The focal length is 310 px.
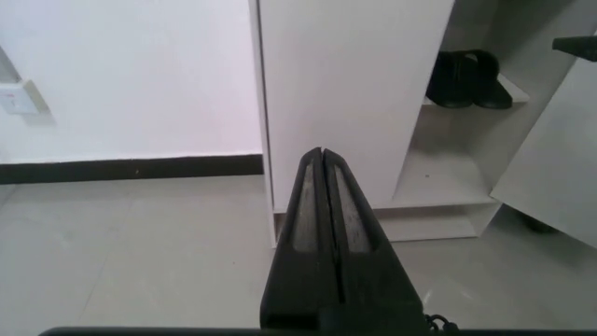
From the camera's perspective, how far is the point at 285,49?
28.6 centimetres

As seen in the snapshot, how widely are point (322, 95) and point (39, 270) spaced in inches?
20.41

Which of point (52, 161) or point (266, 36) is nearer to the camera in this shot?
point (266, 36)

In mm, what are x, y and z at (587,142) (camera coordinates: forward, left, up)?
(340, -334, 31)

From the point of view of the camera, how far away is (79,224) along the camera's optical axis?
53.6 centimetres

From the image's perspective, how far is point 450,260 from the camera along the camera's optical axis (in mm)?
500

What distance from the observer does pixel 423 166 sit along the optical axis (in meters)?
0.500

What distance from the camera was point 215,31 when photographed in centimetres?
45.2

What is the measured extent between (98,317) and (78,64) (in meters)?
0.380

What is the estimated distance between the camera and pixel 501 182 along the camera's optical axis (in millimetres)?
426

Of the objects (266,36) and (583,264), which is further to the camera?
(583,264)

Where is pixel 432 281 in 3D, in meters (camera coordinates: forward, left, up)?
(0.472, -0.216, -0.176)

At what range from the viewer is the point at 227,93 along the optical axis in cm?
51.4

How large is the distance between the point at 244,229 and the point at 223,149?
16.0 cm

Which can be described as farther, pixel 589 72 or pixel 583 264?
pixel 583 264

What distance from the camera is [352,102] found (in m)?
0.330

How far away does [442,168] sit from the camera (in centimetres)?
49.5

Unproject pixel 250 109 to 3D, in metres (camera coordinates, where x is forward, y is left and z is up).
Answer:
(0.537, 0.079, 0.107)

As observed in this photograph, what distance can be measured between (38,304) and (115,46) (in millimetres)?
398

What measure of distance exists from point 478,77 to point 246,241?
16.66 inches

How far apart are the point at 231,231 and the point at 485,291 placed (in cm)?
42.1
